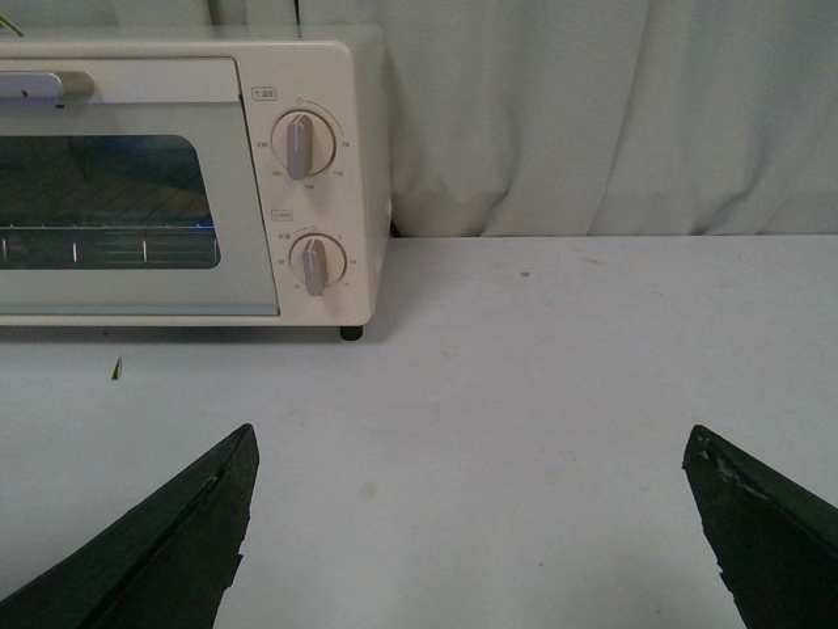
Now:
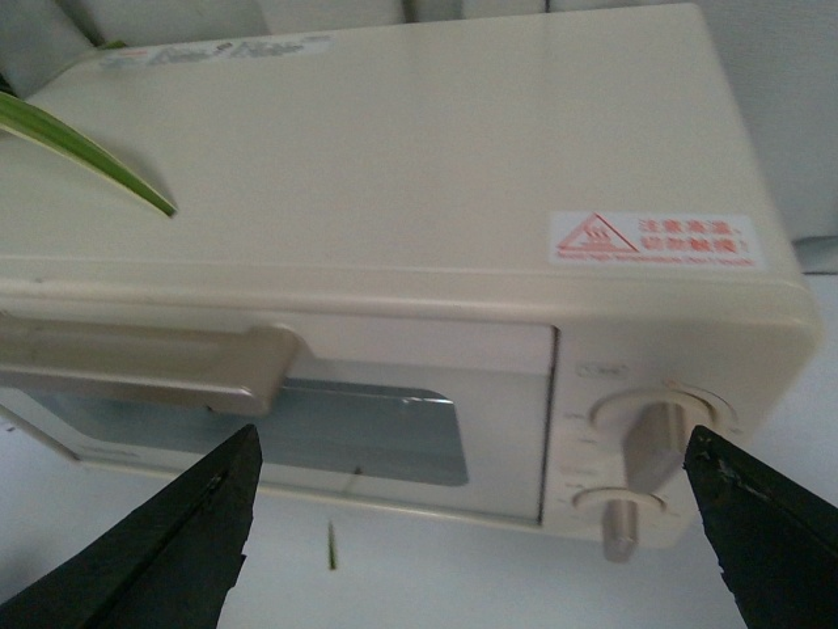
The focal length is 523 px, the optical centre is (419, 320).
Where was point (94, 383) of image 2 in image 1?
out of view
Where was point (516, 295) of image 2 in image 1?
[213, 42]
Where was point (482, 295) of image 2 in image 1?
[195, 43]
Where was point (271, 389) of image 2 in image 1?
[66, 86]
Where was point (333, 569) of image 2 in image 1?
[115, 379]
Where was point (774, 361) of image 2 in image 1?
[339, 73]
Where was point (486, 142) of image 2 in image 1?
[230, 32]
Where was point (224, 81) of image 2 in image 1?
[74, 28]
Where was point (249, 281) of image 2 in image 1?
[62, 41]
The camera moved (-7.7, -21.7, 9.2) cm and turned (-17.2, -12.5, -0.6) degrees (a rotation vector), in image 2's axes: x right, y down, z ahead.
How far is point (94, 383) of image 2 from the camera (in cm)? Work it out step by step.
Match in image 1: out of view, so can't triangulate
Estimated depth ≈ 16.1 cm
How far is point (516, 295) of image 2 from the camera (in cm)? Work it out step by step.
Match in image 1: (213, 42)
Lens distortion: small
With the camera's turn undone = (213, 42) rotated by (17.2, 12.5, 0.6) degrees = (308, -177)
Shift in y = -177 − 295 = -472 px
Pixels from centre = -177 − 320 = -497 px
Depth = (focal length × move down − pixels from centre × move ahead) ÷ shift = (523 × (-21.7) − (-497) × 9.2) ÷ (-472) = (-11349.1 − (-4572.4)) ÷ (-472) = -6776.7 ÷ (-472) = 14.4 cm
